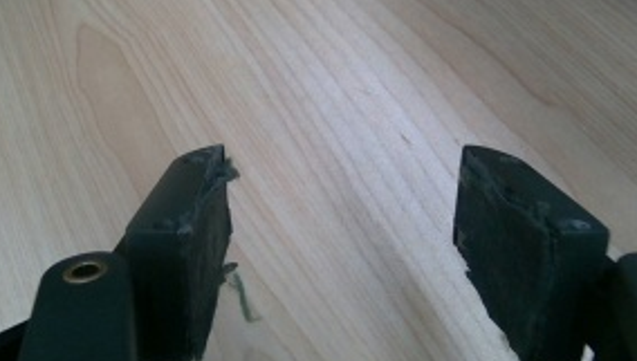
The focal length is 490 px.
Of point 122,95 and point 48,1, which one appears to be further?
point 48,1

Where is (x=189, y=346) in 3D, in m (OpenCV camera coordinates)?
(-0.019, 0.025, 0.073)

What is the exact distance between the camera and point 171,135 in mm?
184

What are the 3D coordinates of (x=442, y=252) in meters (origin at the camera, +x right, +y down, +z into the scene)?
(0.039, 0.022, 0.156)

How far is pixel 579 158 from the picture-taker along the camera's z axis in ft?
0.528

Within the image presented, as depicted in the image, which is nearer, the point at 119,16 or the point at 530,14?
the point at 530,14

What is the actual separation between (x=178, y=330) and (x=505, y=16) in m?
0.168

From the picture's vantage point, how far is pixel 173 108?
0.618 feet

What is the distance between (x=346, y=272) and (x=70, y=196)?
0.107 meters

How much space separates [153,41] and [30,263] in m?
0.099

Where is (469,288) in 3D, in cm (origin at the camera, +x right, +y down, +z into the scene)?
(4.6, 3.3, 15.1)

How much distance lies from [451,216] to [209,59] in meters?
0.112

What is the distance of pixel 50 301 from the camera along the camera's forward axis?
6.3 cm

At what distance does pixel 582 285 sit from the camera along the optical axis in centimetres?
7.1

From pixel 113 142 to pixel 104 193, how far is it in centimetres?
2.1

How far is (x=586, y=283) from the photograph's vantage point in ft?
0.233

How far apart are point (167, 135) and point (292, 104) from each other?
5.0 centimetres

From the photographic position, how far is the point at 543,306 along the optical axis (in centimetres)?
7.3

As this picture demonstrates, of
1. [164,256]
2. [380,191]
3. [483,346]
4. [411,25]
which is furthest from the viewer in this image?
[411,25]

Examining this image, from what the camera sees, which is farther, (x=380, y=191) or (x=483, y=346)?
(x=380, y=191)

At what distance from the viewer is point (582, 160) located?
0.161 metres

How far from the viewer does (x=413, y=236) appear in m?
0.159

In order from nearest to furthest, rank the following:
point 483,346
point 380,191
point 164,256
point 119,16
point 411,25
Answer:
1. point 164,256
2. point 483,346
3. point 380,191
4. point 411,25
5. point 119,16
